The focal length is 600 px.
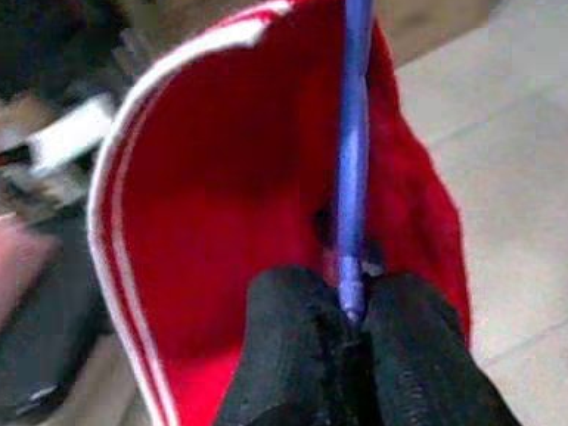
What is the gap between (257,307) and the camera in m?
0.081

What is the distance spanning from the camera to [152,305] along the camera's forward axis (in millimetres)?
116

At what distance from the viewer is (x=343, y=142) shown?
3.67 inches

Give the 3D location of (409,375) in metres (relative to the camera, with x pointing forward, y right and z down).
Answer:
(0.065, 0.014, 0.018)

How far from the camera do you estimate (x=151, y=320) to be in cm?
11.7

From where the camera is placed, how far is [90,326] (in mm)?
831

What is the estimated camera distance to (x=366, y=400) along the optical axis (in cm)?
6.6

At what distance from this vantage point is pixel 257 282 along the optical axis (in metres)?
0.088

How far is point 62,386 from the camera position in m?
0.777

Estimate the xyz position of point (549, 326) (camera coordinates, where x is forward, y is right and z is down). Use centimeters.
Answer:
(89.2, 40.7, 17.5)

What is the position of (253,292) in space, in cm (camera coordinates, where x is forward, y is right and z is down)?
(8.6, -0.5, 1.2)

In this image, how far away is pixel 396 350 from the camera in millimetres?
70
